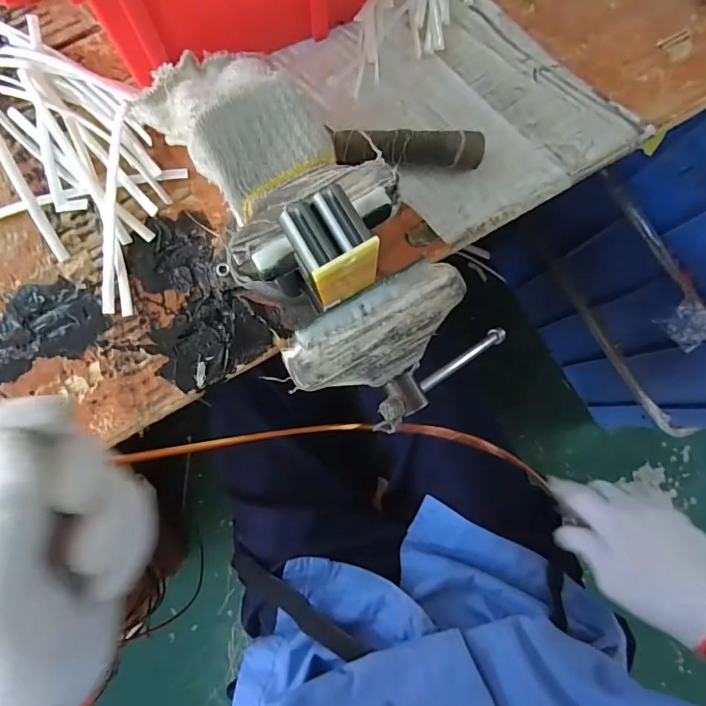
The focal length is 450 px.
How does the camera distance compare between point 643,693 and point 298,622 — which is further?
point 298,622

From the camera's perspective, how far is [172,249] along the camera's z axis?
0.370 meters

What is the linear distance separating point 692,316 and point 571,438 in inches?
22.15

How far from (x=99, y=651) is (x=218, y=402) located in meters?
0.298

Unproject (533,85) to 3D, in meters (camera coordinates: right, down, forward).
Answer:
(0.162, -0.243, 0.407)

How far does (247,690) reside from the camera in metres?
0.438

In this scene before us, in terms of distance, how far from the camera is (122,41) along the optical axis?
315 millimetres

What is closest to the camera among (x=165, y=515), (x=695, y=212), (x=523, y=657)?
(x=523, y=657)

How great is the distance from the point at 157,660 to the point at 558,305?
125.2 centimetres

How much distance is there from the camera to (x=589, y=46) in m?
0.420

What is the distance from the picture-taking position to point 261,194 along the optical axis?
0.263m

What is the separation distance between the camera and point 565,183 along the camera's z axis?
398mm

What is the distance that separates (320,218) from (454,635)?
0.342 m

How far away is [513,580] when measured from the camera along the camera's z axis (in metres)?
0.444

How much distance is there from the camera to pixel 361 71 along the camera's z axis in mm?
393

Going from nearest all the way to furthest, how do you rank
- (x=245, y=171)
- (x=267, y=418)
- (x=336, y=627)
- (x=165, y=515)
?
(x=245, y=171), (x=336, y=627), (x=267, y=418), (x=165, y=515)

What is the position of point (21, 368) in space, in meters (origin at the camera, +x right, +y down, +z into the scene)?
(-0.263, 0.012, 0.350)

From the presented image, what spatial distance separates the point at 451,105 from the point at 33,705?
1.564 ft

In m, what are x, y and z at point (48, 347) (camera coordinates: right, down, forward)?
(-0.244, -0.005, 0.353)

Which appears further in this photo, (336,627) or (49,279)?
(336,627)

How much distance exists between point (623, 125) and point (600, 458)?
3.228ft

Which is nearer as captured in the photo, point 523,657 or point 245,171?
point 245,171

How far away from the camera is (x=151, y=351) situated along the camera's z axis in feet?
1.175
